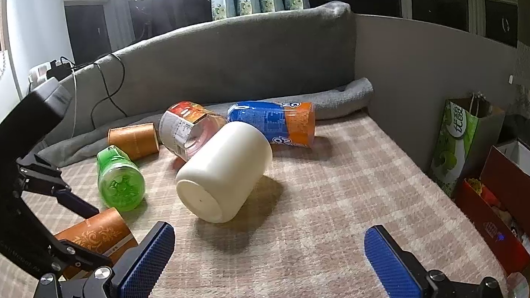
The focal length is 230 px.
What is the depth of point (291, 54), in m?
0.39
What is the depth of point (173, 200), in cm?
27.3
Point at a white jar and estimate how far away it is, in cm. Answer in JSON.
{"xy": [215, 182], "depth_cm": 19.6}
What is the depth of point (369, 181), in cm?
25.1
